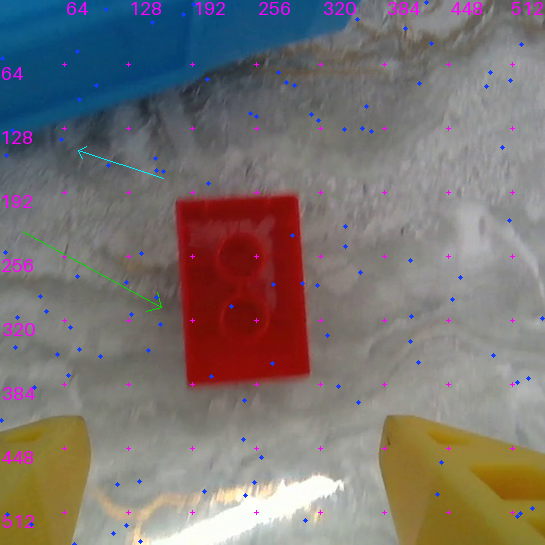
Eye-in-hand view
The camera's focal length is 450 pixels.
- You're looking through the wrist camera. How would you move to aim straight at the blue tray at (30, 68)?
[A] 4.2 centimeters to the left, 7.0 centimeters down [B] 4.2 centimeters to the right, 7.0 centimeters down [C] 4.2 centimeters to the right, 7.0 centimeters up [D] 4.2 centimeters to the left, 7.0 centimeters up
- [D]
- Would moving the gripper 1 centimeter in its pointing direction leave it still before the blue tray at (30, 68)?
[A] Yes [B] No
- [A]
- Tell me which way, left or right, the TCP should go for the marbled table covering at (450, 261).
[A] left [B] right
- [B]
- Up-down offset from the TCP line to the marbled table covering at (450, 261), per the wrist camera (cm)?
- 1.4 centimeters up
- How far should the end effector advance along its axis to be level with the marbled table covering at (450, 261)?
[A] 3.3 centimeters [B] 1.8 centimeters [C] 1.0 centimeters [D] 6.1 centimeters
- [D]
